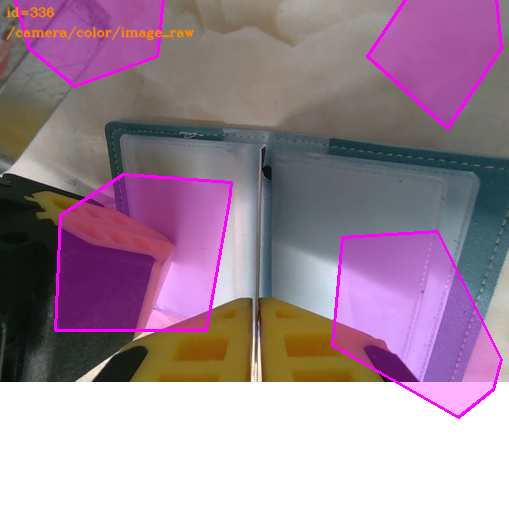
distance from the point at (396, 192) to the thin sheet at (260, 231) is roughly 5.6 centimetres
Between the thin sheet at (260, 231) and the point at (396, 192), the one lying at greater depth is the thin sheet at (260, 231).
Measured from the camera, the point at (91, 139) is 15.2 centimetres away.
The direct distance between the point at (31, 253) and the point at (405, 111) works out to 12.1 centimetres.
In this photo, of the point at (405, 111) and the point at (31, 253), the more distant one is the point at (405, 111).
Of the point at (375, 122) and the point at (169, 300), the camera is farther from the point at (169, 300).
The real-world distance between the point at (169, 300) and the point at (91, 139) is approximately 9.2 centimetres.
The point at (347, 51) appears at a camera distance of 10.3 centimetres.
